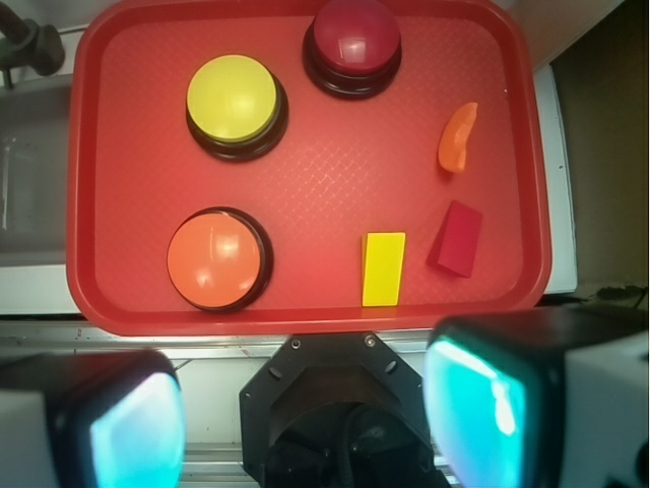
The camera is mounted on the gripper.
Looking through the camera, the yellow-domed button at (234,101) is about 27 cm away.
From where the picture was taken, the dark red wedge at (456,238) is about 28 cm away.
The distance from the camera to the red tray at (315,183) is 29 cm.
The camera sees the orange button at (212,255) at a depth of 24 cm.
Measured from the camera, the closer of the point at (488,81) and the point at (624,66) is the point at (624,66).
